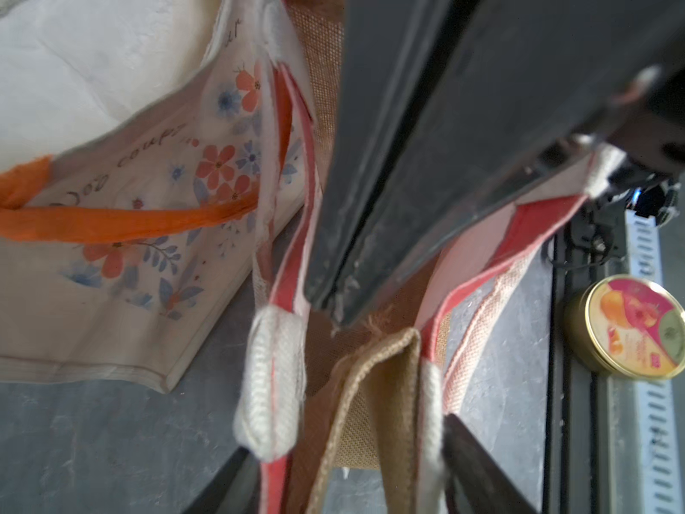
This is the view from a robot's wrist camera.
[INFO] pixel (641, 254) observed depth: 333 mm
[INFO] deeper of pixel (31, 282) and pixel (163, 338): pixel (163, 338)
[INFO] viewer distance to pixel (578, 271): 330 mm
[INFO] est. distance pixel (31, 282) to pixel (641, 254): 570 mm
